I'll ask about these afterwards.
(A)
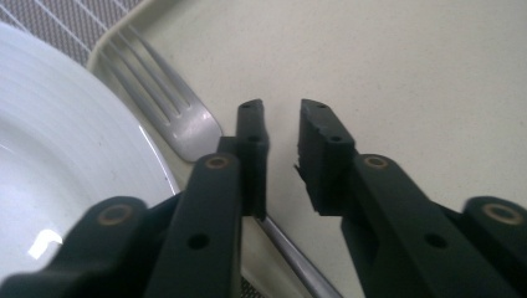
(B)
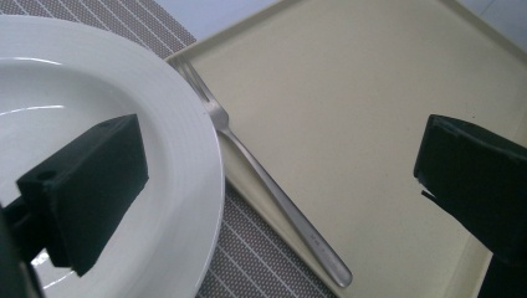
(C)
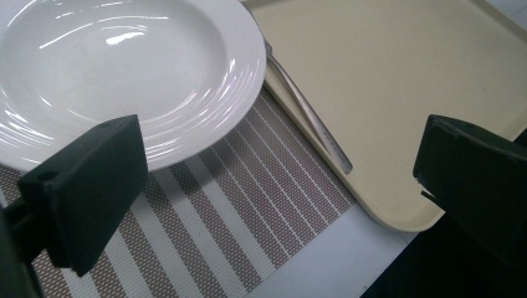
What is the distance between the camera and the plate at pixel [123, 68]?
~215 millimetres.
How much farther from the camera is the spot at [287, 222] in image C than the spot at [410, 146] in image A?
54 millimetres.
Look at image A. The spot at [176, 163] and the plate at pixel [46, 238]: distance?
~60 millimetres.
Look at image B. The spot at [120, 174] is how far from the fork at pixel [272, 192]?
~119 millimetres.
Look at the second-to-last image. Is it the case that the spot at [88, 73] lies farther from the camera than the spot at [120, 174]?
Yes.
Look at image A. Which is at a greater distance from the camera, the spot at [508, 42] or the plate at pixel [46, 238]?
The spot at [508, 42].
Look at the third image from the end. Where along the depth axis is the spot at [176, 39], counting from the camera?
~126 millimetres.
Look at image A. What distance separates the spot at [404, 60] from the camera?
~138 millimetres.
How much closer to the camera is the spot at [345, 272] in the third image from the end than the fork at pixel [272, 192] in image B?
51 millimetres.
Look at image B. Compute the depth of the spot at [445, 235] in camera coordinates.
~203 millimetres.
